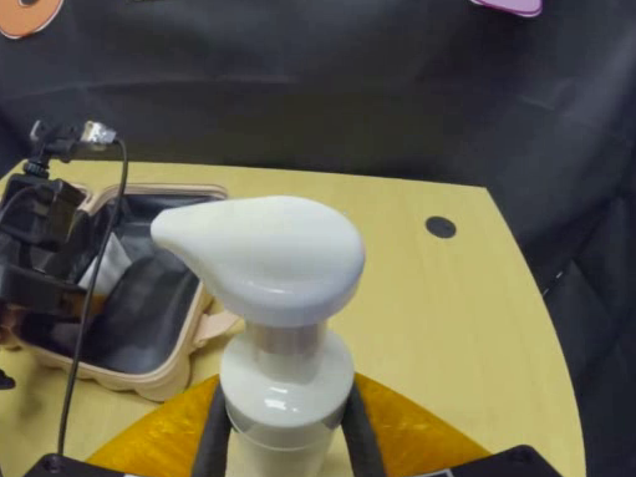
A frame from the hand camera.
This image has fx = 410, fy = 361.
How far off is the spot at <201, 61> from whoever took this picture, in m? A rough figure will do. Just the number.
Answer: 0.64
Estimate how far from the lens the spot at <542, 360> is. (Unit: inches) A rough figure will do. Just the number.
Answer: 18
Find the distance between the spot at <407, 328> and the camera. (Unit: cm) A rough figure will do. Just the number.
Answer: 49
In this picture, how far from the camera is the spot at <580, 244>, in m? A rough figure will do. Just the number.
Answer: 0.91
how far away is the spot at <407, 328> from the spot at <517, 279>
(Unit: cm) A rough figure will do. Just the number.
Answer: 22
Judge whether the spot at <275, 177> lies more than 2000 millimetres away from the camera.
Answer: No
